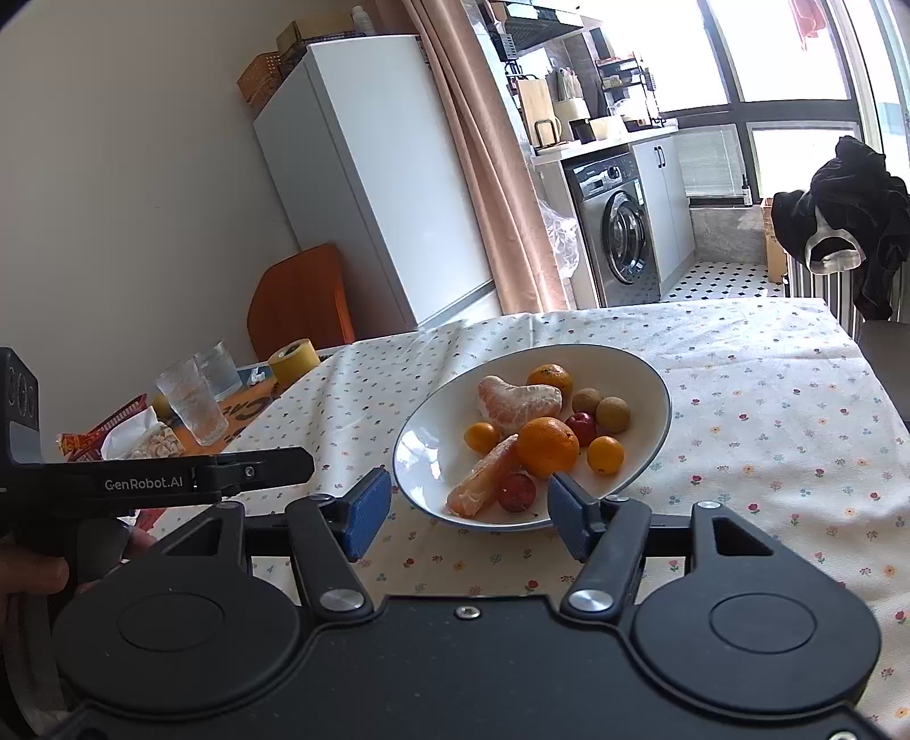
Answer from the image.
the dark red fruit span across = 1 inch
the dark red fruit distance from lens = 10 inches
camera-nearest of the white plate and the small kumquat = the white plate
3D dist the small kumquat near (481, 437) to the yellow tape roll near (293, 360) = 16 inches
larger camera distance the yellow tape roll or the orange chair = the orange chair
